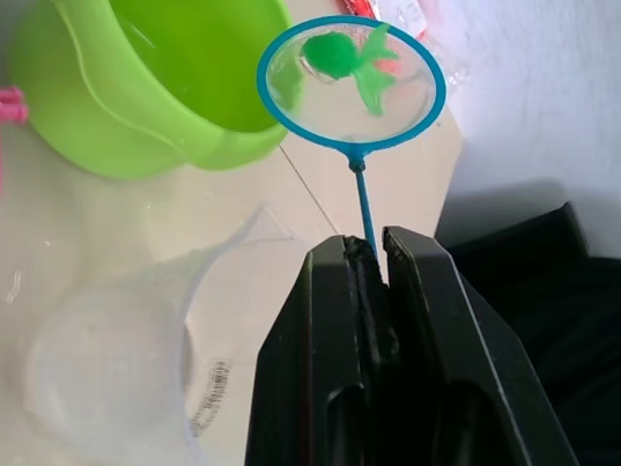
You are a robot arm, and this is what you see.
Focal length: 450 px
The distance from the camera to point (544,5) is 61 cm.
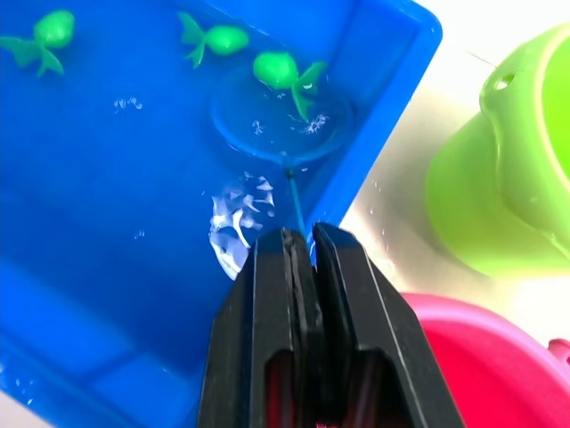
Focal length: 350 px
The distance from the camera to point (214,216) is 17 cm.
